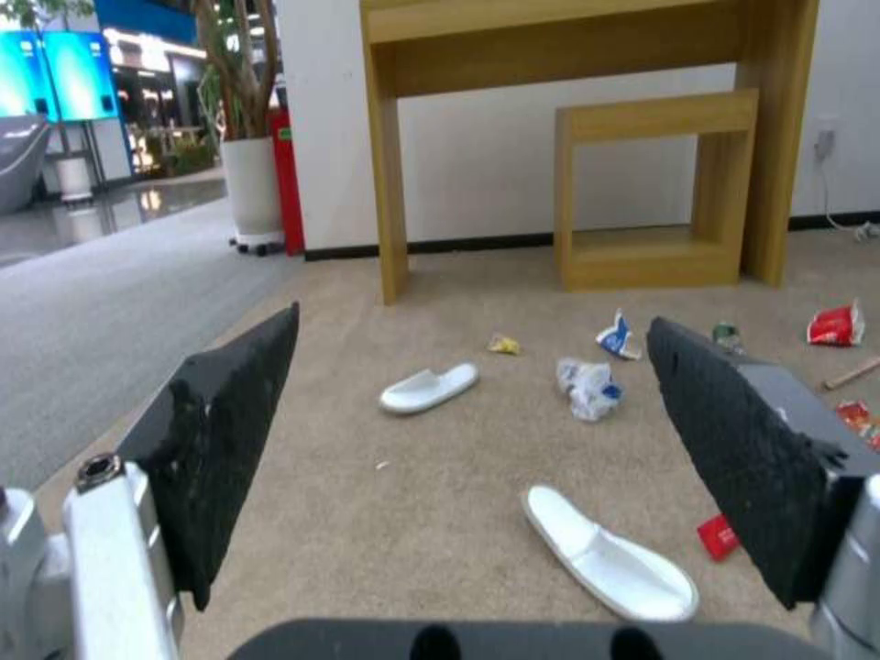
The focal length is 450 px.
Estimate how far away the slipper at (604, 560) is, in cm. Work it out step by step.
True size ≈ 7.7 cm
Edge pixels: (587, 588), (619, 537)
Size in pixels = √((619 − 587)² + (588 − 537)²) = 60 px
Depth = focal length × true size / size in pixels = 450 × 7.7 / 60 = 57.8 cm
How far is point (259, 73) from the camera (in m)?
2.29
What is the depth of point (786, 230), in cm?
138.0
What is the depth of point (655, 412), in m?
0.91
